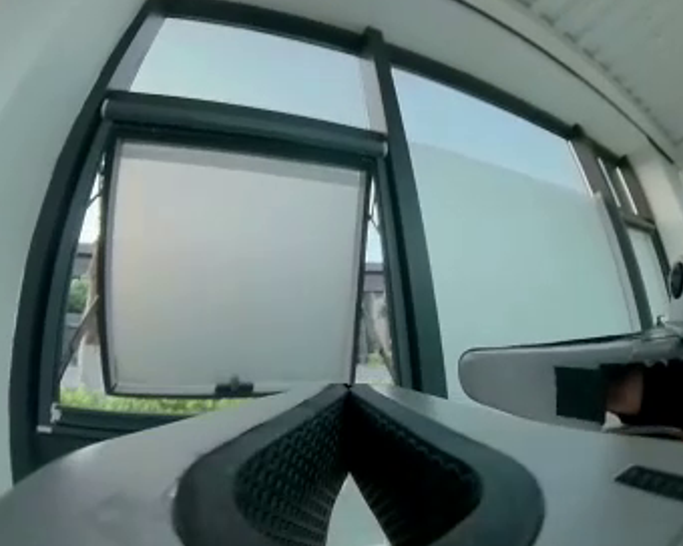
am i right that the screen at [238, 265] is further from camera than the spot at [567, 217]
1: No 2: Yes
1: No
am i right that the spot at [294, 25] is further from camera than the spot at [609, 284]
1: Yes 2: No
2: No
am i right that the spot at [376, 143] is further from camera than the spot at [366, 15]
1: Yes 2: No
2: No
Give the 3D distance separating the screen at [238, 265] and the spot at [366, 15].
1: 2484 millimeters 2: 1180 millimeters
2: 1180 millimeters
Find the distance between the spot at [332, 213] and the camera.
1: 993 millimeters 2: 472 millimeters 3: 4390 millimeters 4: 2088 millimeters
1: 993 millimeters
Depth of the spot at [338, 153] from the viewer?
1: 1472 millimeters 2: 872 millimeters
2: 872 millimeters
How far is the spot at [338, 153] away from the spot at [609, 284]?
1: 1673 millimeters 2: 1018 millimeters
1: 1673 millimeters
